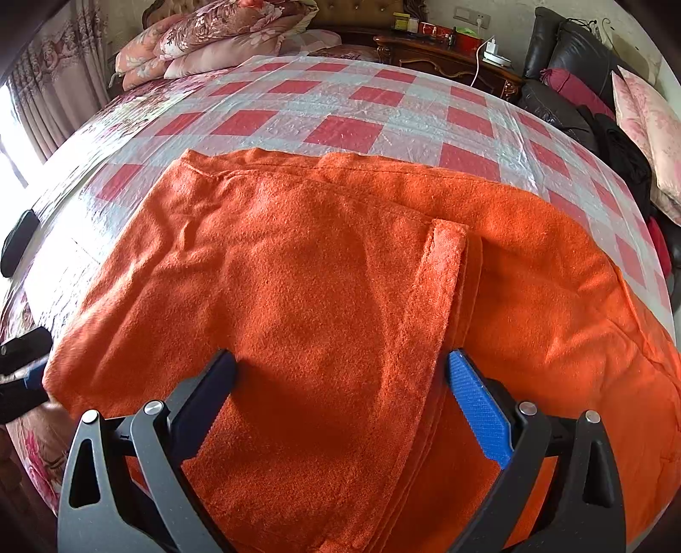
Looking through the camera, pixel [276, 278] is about 5 inches away.
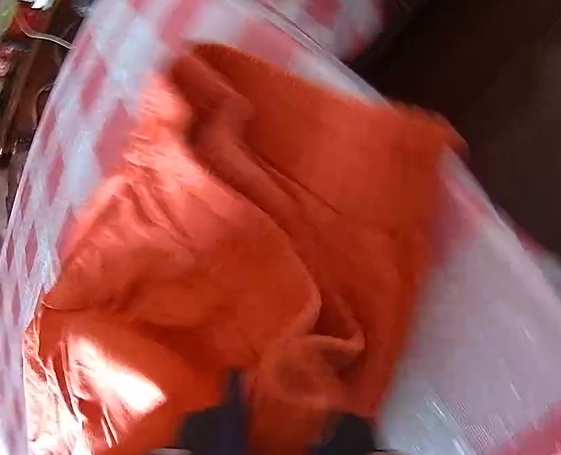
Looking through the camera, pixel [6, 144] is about 41 inches away.
